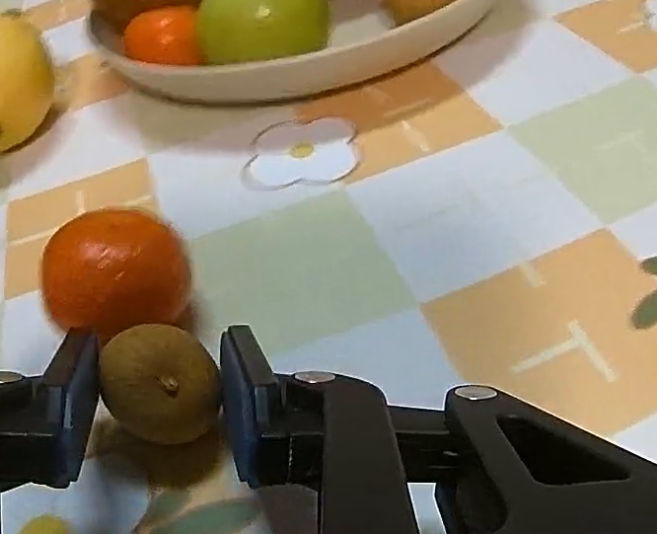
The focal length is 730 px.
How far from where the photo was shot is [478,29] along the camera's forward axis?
0.277 meters

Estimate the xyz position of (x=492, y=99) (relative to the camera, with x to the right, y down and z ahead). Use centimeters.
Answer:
(5.7, -5.4, 24.1)

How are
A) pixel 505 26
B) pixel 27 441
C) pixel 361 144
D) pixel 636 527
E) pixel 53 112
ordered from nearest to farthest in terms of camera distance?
1. pixel 636 527
2. pixel 27 441
3. pixel 361 144
4. pixel 505 26
5. pixel 53 112

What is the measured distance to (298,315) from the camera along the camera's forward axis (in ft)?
0.624

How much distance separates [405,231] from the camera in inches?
8.06

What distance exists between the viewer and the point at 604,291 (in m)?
0.173

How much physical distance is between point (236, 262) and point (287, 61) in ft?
0.224

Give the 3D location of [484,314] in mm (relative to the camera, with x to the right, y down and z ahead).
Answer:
(38, 12, 177)

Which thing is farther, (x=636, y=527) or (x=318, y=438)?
(x=318, y=438)

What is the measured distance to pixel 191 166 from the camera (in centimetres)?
24.9

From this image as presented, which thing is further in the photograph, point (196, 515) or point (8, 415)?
point (196, 515)

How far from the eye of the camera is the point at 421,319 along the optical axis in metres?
0.181

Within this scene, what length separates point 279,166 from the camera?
9.37 inches

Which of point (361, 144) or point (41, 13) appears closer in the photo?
point (361, 144)

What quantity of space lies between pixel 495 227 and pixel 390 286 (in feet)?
0.112

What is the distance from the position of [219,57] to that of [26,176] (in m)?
0.089

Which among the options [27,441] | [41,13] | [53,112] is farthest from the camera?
[41,13]

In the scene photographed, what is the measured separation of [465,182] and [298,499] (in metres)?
0.106

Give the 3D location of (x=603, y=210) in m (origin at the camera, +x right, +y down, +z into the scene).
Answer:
(0.076, -0.013, 0.193)

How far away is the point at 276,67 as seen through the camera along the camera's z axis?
23.1 cm

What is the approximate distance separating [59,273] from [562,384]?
0.122 meters

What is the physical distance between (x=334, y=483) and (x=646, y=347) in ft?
0.359

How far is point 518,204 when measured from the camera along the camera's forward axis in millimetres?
202
